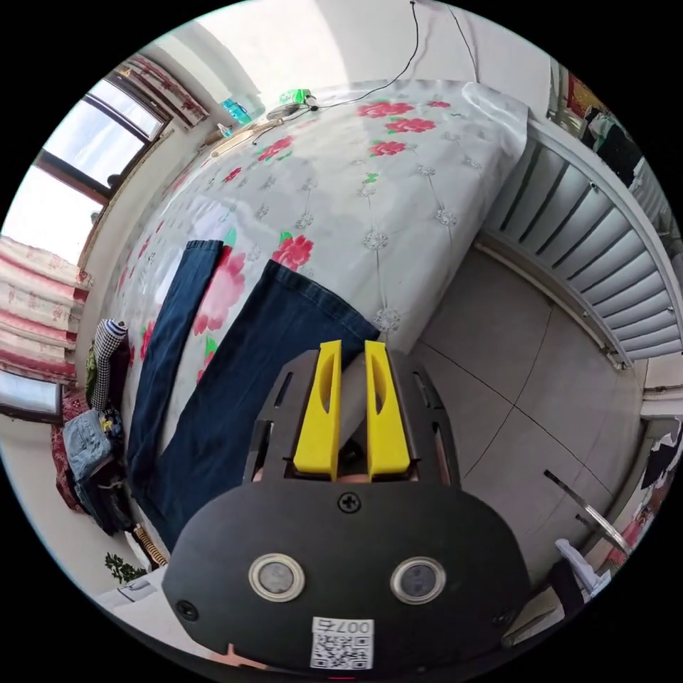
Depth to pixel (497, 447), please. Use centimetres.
84.5 centimetres.
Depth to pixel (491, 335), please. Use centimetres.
94.8 centimetres.
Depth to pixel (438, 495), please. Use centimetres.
4.4 centimetres.
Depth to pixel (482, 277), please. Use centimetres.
99.2 centimetres.
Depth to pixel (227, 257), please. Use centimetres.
41.4 centimetres.
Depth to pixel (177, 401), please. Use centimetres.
40.5 centimetres.
